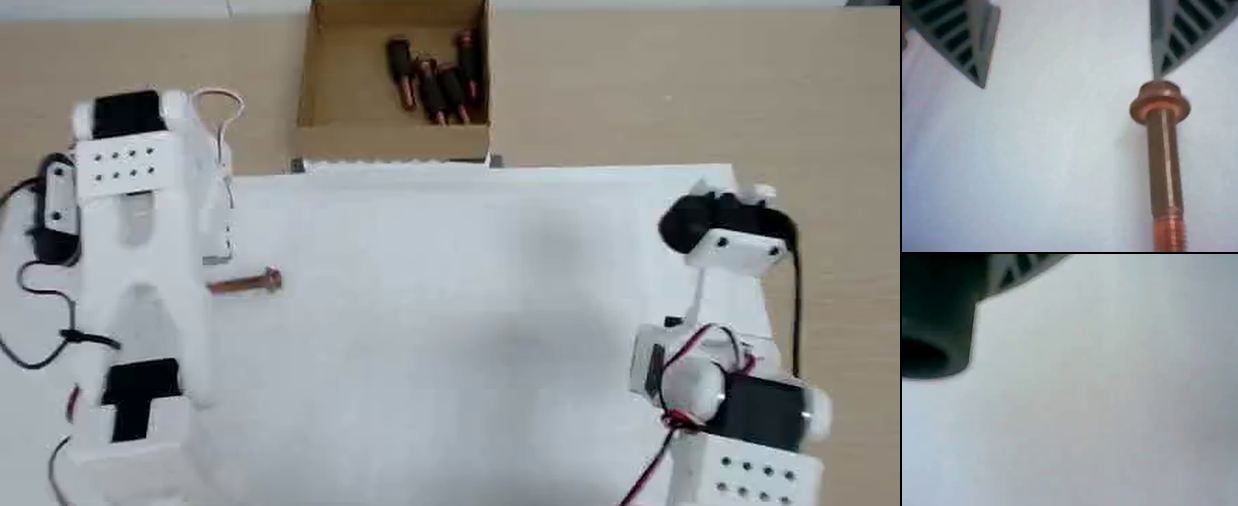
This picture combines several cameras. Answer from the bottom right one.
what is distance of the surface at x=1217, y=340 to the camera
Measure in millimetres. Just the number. 214
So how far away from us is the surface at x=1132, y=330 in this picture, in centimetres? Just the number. 21.5
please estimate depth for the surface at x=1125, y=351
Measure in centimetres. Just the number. 21.5
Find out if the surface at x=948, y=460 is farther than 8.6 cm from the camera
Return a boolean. True
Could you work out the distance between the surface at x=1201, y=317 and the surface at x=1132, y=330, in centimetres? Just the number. 4.9
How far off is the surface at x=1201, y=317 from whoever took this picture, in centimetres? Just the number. 21.5
